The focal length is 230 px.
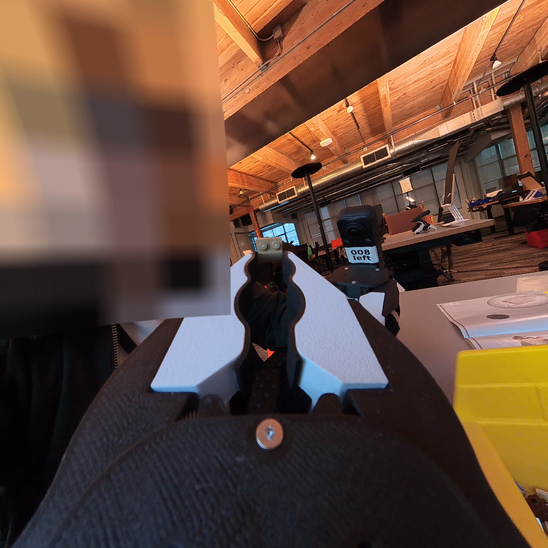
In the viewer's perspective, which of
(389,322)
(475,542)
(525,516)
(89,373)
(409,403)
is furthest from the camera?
(89,373)

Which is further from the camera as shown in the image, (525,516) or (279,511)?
(525,516)

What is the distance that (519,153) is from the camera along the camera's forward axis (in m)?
4.967

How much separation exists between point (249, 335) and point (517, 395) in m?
0.212

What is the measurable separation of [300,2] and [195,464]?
3.797 metres

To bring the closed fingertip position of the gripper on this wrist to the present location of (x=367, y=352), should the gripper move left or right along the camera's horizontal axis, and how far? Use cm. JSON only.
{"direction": "right", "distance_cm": 3.1}

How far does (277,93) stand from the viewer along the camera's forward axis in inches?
115.87

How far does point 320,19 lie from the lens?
244.0 cm

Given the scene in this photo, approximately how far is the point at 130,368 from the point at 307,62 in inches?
139.37

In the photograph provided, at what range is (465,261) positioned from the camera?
3.714 metres

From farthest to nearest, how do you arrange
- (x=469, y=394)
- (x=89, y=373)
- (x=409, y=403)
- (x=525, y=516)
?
(x=89, y=373) → (x=469, y=394) → (x=525, y=516) → (x=409, y=403)

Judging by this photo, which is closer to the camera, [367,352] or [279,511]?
[279,511]

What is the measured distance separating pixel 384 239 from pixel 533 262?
2209 millimetres

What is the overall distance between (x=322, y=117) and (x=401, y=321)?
17.622 ft

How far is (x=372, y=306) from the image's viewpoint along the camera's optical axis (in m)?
0.242

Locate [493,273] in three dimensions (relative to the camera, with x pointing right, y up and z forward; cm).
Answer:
(268.2, 0.2, 281.1)

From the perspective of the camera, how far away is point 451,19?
7.142 ft

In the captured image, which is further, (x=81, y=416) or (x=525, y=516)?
(x=81, y=416)

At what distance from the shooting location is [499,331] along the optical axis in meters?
0.360

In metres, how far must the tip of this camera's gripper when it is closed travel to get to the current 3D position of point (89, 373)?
0.297

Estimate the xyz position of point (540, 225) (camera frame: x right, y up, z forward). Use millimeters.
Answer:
(3854, 696, 3326)

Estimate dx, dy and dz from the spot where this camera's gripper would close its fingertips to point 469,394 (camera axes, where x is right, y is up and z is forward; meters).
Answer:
(0.151, -0.105, 0.023)

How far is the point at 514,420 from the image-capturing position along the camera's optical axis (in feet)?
0.542

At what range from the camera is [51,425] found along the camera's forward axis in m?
0.248

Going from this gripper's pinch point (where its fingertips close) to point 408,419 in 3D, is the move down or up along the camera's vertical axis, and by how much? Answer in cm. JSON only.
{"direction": "down", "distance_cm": 4.9}

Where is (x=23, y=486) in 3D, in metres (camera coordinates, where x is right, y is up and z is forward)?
(-0.250, -0.211, 0.229)

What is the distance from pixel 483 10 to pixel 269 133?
2.341m
